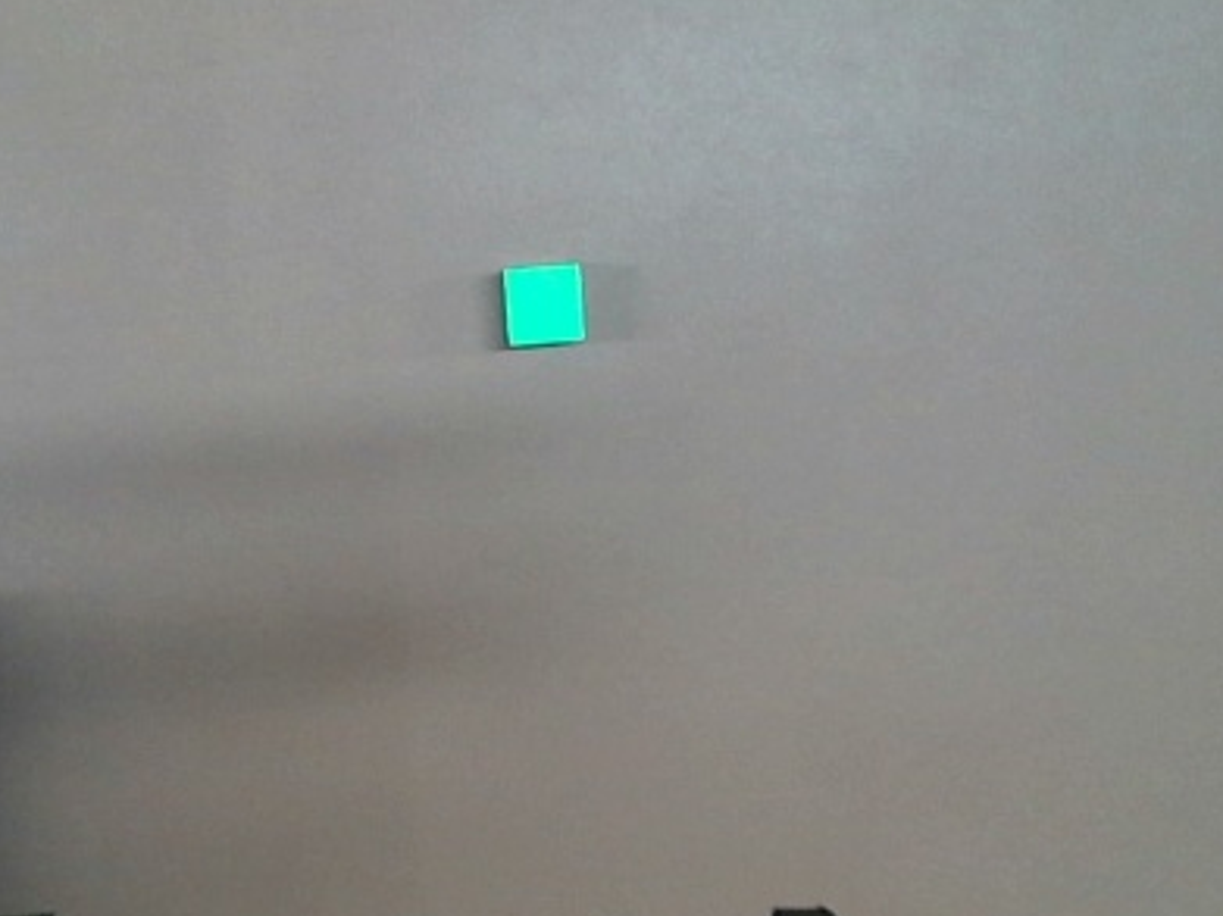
Prompt: Any idea how wide the green cube at (545, 292) is?
[A] 8 cm [B] 4 cm [C] 16 cm
Response: B

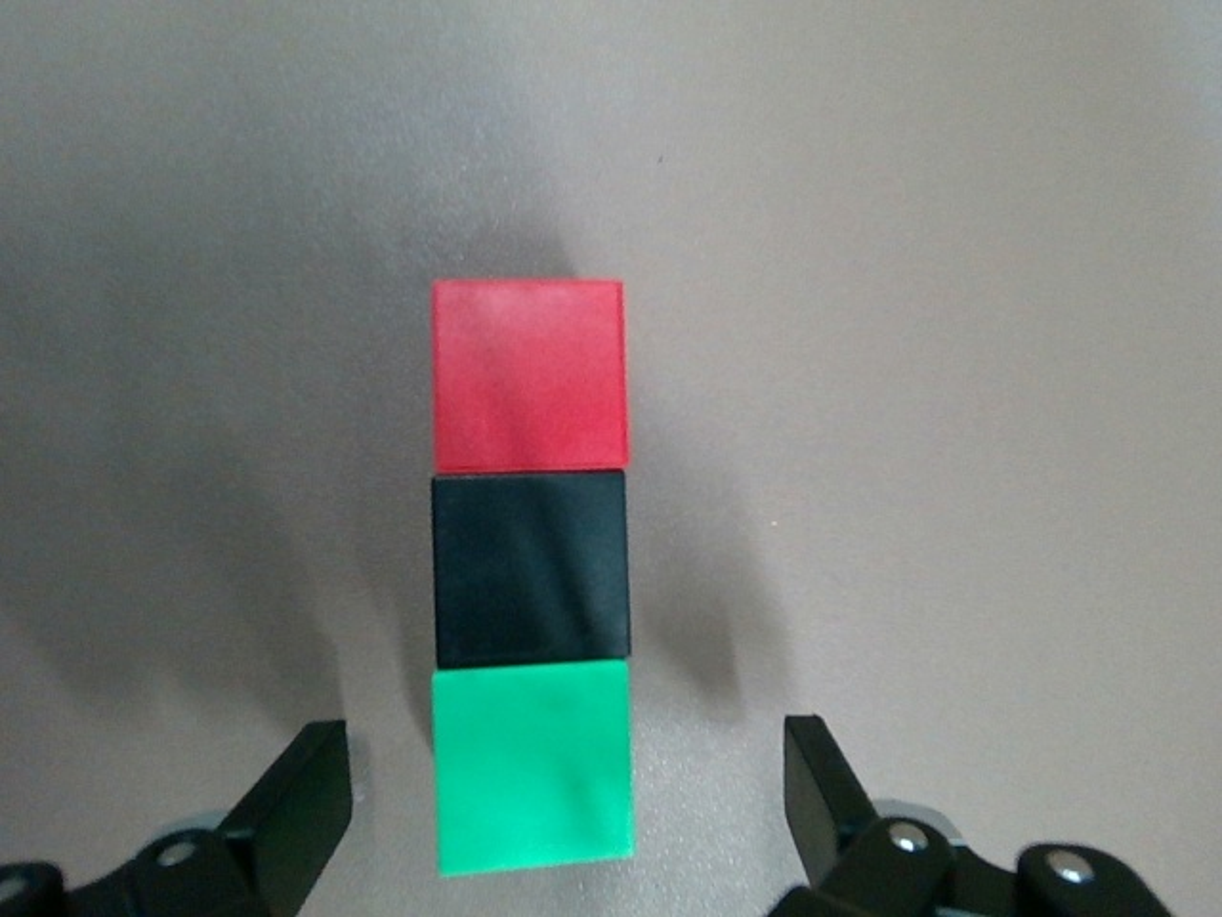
Prompt: Any idea how wide the bright green cube at (531, 740) is?
[A] 3 cm [B] 6 cm [C] 2 cm
Response: A

